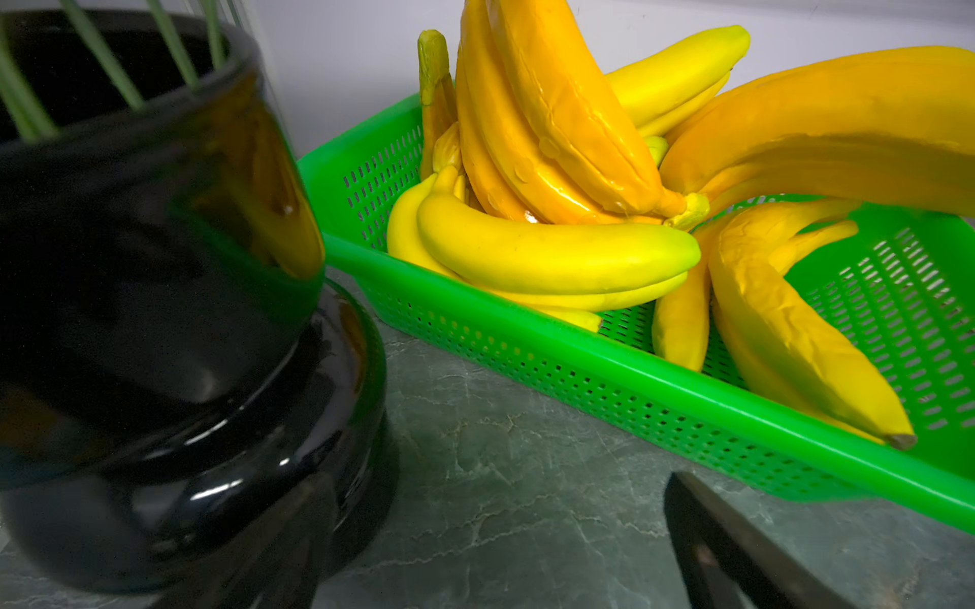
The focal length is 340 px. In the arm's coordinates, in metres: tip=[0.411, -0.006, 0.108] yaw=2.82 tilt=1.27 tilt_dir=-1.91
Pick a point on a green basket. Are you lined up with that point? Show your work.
Green basket: at (888, 284)
Spot straight below the gripper: (480, 568)
Offset right in the image ≈ 0.260 m
Offset up in the image ≈ 0.131 m
Image right, in the arm's axes = (cos(yaw), sin(yaw)) = (cos(2.82), sin(2.82)) = (-0.949, 0.316)
Image up, in the arm's axes = (-sin(yaw), cos(yaw)) = (-0.316, -0.949)
Move = offset right × image right + offset up × image up = 0.260 × (-0.949, 0.316) + 0.131 × (-0.316, -0.949) = (-0.288, -0.042) m
Goal = tip + move = (0.411, -0.006) + (-0.288, -0.042) = (0.123, -0.048) m
Distance to move = √((-0.288)² + (-0.042)²) = 0.291 m
Lined up (within 0.02 m)? 0.291 ≥ 0.02, so no
